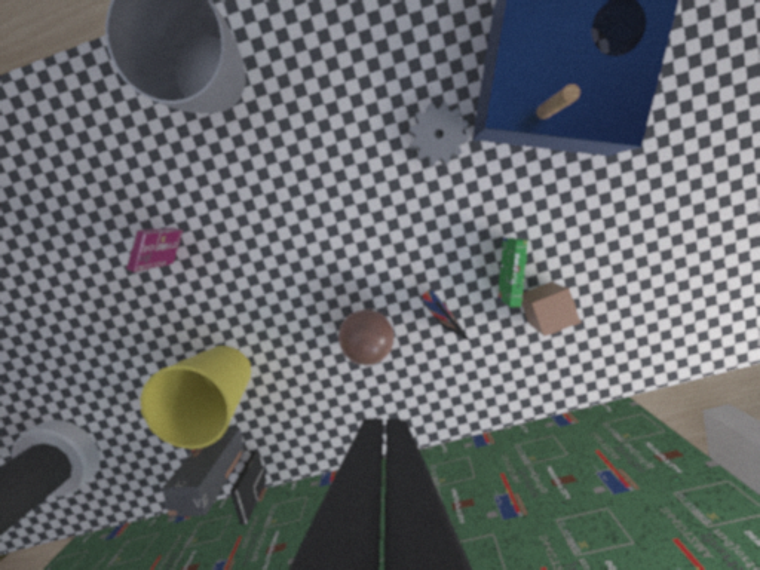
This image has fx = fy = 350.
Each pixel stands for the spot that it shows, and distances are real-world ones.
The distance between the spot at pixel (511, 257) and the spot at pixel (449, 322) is 8.7 cm.
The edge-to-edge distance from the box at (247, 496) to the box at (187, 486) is 0.9 cm.
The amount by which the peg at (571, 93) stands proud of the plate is 4.5 cm.
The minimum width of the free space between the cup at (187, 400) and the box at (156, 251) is 9.1 cm.
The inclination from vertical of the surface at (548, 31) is 90 deg.
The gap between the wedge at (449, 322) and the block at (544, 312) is 7.0 cm.
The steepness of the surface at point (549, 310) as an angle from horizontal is 0 deg.
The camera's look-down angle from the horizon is 78 deg.
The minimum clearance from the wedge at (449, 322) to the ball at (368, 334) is 4.1 cm.
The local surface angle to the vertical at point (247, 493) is 0 deg.
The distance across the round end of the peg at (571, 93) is 1.2 cm.
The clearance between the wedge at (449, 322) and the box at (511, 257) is 4.9 cm.
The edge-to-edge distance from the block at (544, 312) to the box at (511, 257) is 1.0 cm.
